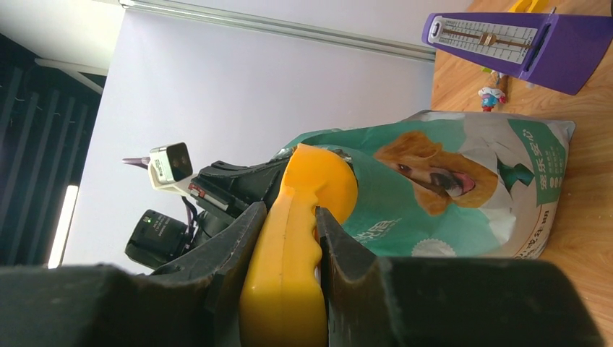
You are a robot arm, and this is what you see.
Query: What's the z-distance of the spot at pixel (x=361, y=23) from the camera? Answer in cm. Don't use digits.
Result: eighty-seven centimetres
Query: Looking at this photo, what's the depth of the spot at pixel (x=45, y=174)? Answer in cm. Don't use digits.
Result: two hundred four centimetres
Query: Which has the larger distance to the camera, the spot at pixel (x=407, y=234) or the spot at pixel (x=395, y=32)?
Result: the spot at pixel (x=395, y=32)
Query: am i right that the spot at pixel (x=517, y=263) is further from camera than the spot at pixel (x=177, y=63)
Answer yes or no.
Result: no
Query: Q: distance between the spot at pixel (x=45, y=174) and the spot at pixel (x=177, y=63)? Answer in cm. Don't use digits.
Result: one hundred seventy-nine centimetres
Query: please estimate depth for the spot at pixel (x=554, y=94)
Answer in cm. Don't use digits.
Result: forty-three centimetres
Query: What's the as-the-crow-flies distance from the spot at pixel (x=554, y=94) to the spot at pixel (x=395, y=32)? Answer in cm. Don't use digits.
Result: fifty-five centimetres
